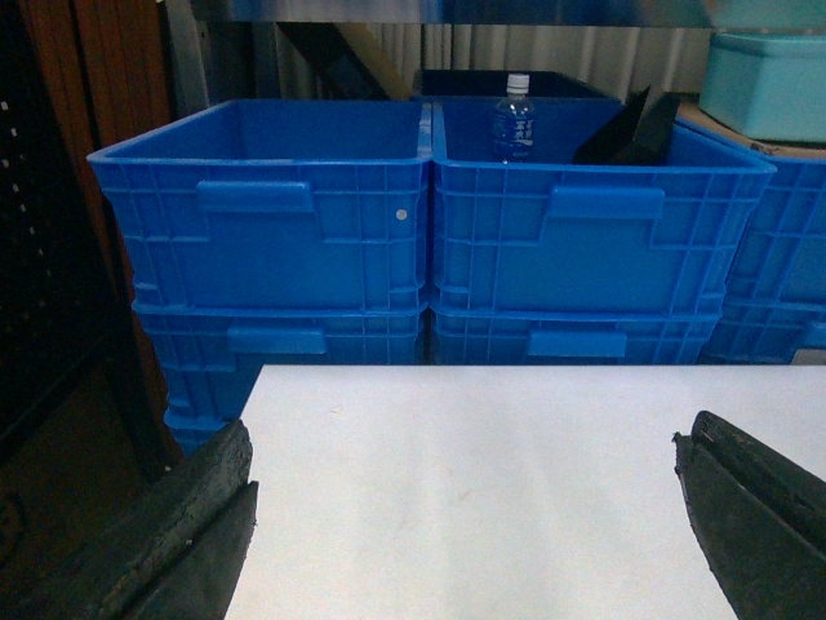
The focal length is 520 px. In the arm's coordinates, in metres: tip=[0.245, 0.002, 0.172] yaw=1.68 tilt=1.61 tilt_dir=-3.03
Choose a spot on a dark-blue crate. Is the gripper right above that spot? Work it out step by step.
Dark-blue crate: pixel (262, 203)
Going straight down, the gripper lands: below the picture
Error right in the picture ≈ -0.153 m
Error up in the picture ≈ 0.383 m
Picture right, in the arm's axes = (cos(yaw), sin(yaw)) = (cos(1.68), sin(1.68)) = (-0.109, 0.994)
Picture up, in the arm's axes = (-sin(yaw), cos(yaw)) = (-0.994, -0.109)
Move = error right · picture right + error up · picture up = -0.153 · (-0.109, 0.994) + 0.383 · (-0.994, -0.109) = (-0.364, -0.194) m
Target = tip + move = (0.245, 0.002) + (-0.364, -0.194) = (-0.119, -0.192) m
Distance to move = √((-0.364)² + (-0.194)²) = 0.412 m
Lined up (within 0.02 m)? 0.412 ≥ 0.02, so no
